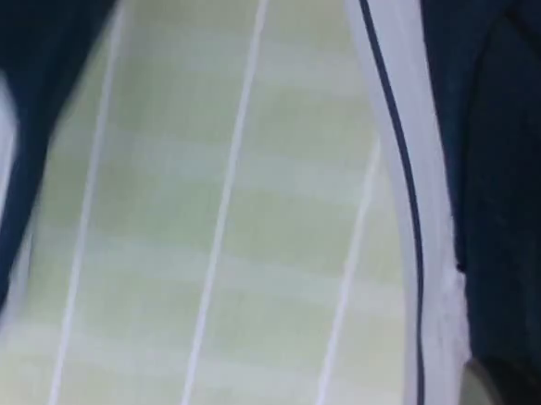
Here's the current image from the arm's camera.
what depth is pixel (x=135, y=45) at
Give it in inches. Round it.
12 inches, roughly.

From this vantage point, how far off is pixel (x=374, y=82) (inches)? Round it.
It's 12 inches away.

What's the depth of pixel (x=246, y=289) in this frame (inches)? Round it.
Somewhere near 12 inches.

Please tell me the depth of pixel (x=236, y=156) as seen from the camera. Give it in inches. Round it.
12 inches.

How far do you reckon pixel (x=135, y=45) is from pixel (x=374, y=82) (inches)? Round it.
approx 3 inches

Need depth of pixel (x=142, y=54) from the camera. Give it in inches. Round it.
Roughly 12 inches.

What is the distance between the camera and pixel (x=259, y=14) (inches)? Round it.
Estimated at 12 inches.

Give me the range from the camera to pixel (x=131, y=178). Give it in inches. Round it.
About 12 inches from the camera.

